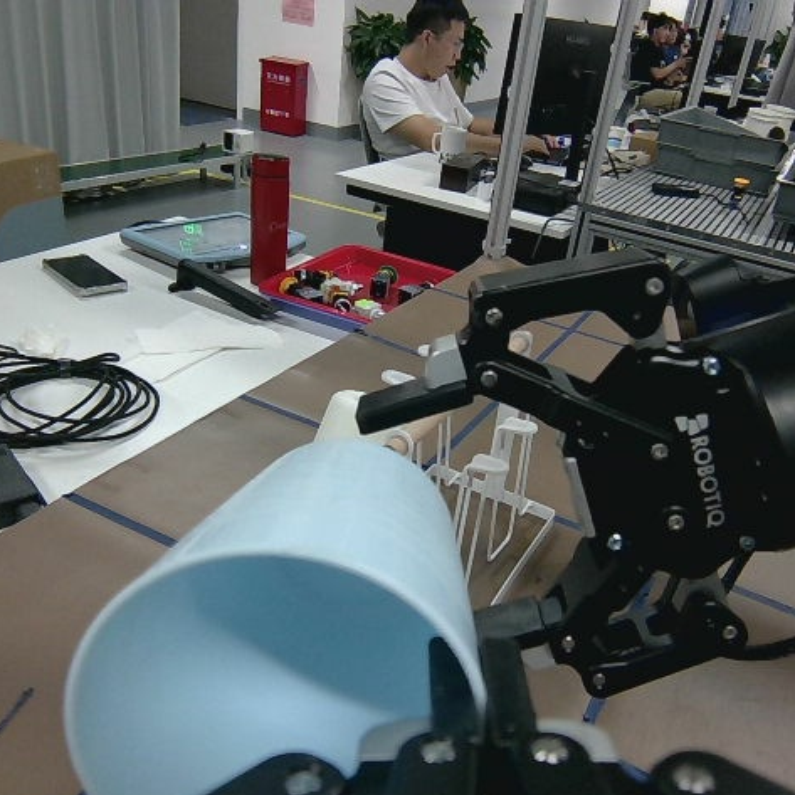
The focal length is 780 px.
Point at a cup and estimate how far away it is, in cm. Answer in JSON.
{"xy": [273, 637], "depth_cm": 18.9}
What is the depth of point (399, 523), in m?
0.160
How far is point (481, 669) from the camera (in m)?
0.144
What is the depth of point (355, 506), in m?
0.158
